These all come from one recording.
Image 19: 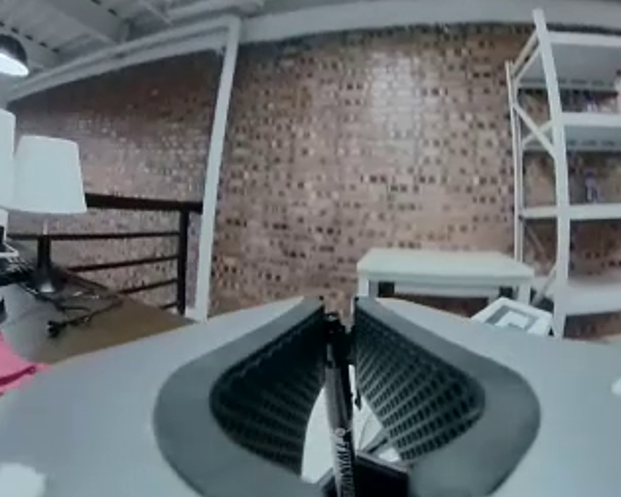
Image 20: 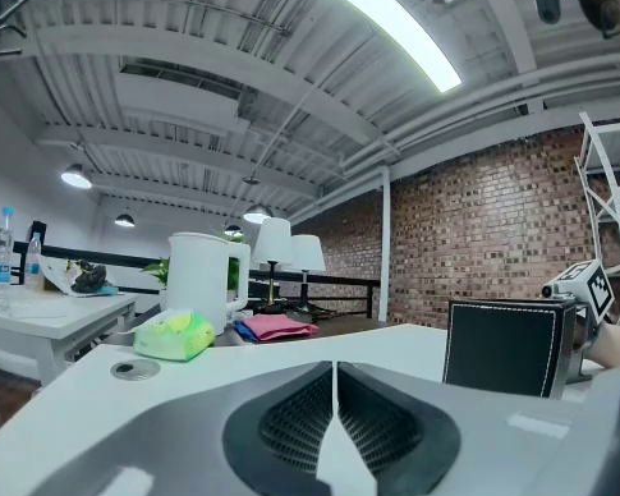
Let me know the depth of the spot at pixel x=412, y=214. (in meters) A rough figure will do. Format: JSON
{"result_m": 2.2}
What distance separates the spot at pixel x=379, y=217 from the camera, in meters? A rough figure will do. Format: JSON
{"result_m": 2.8}
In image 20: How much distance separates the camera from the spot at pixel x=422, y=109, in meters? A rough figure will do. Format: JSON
{"result_m": 1.8}
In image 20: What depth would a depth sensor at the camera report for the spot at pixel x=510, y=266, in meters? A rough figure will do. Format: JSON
{"result_m": 1.2}
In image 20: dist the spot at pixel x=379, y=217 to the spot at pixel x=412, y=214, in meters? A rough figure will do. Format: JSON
{"result_m": 0.6}
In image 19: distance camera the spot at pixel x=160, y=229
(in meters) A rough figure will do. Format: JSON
{"result_m": 2.5}
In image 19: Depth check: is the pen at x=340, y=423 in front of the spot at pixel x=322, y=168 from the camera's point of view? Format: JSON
{"result": true}
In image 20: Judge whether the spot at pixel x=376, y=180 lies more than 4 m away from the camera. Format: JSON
{"result": false}
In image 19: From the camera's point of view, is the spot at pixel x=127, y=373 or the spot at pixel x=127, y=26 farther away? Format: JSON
{"result": "spot at pixel x=127, y=26"}
